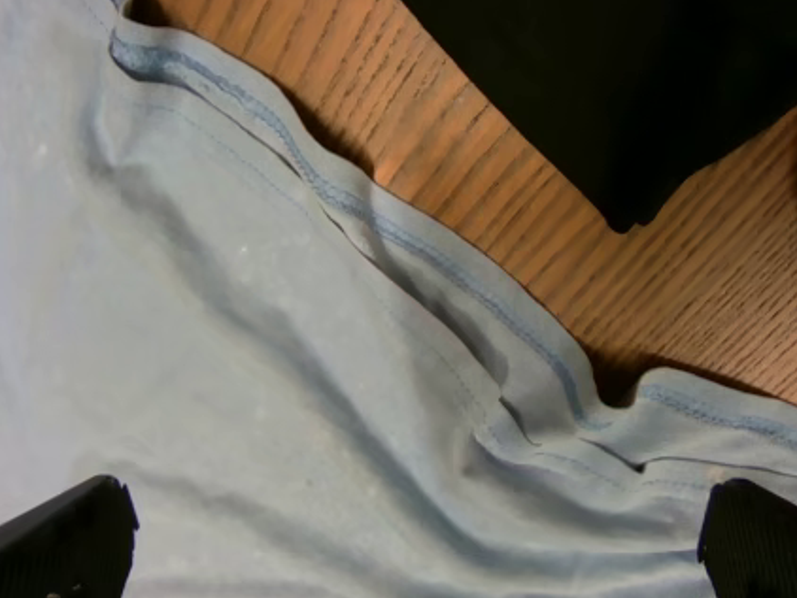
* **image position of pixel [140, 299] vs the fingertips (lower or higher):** Higher.
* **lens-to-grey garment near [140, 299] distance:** 24.0 cm.
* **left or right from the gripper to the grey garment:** Left.
